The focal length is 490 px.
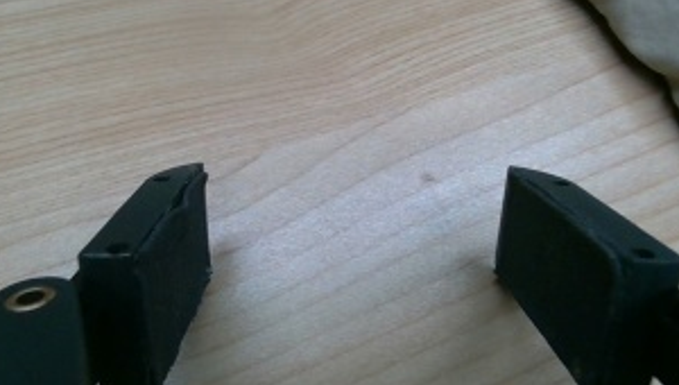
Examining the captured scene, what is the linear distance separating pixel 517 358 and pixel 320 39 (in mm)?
96

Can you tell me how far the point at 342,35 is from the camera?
0.142m

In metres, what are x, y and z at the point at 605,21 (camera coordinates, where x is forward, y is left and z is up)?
(0.151, -0.080, 0.052)

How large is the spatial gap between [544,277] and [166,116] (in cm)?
9.5

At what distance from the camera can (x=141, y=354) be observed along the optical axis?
67 mm

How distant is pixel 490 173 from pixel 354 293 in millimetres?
46

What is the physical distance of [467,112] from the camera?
131 mm

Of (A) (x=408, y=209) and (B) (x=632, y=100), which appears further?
(B) (x=632, y=100)

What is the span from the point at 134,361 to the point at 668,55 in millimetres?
145

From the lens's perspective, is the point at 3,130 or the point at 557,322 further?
the point at 3,130

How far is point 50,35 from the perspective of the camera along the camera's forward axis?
13.6cm

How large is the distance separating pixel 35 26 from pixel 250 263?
0.332 feet

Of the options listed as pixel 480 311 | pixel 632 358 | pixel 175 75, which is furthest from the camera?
pixel 175 75

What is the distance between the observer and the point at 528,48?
0.144 m

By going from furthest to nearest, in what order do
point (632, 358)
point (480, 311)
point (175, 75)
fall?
point (175, 75) > point (480, 311) > point (632, 358)

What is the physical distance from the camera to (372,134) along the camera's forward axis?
0.126 meters

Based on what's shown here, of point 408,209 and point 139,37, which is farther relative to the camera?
point 139,37

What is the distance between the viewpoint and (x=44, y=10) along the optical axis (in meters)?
0.141

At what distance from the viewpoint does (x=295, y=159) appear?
0.396ft

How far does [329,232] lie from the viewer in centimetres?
11.2

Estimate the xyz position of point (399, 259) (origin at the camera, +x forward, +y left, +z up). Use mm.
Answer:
(111, -13, -15)

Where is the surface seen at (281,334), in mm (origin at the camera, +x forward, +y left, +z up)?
(101, 12, -29)
